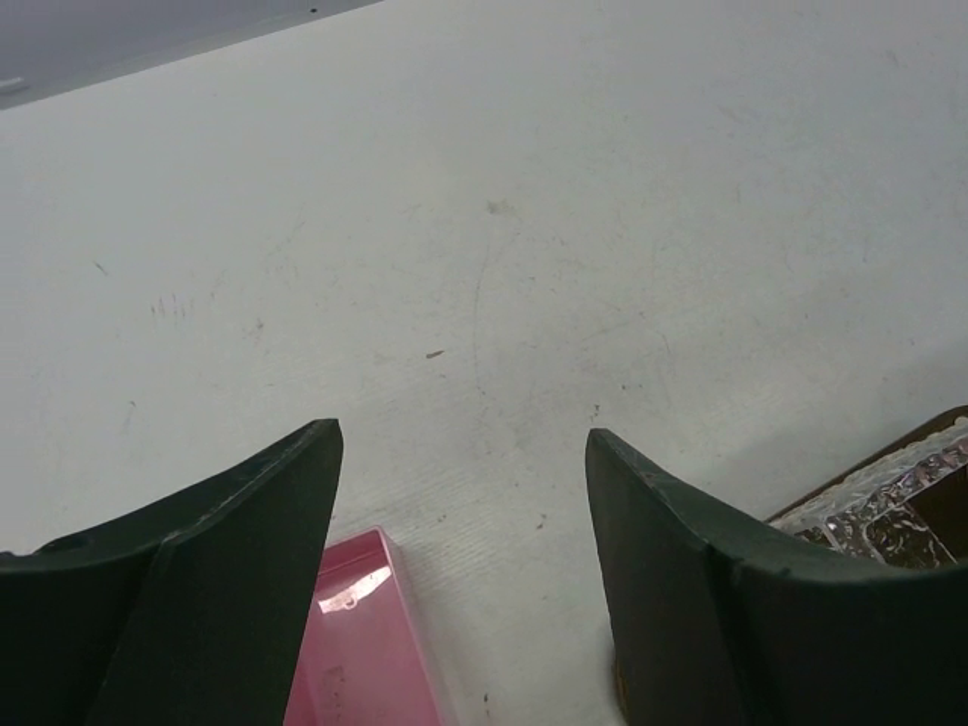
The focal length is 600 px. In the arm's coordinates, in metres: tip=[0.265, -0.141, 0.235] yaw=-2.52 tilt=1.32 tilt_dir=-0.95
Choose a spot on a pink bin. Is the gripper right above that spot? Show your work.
Pink bin: pixel (360, 669)
Spot straight below the gripper: (471, 559)
Offset right in the image ≈ -0.060 m
Offset up in the image ≈ -0.060 m
Image right, in the arm's axes = (cos(yaw), sin(yaw)) = (cos(-2.52), sin(-2.52)) = (-0.813, -0.582)
Image up, in the arm's axes = (-sin(yaw), cos(yaw)) = (0.582, -0.813)
Move = offset right × image right + offset up × image up = -0.060 × (-0.813, -0.582) + (-0.060) × (0.582, -0.813) = (0.014, 0.084) m
Goal = tip + move = (0.265, -0.141) + (0.014, 0.084) = (0.279, -0.057) m
Distance to move = √(0.014² + 0.084²) = 0.085 m
Lined up (within 0.02 m)? 0.085 ≥ 0.02, so no
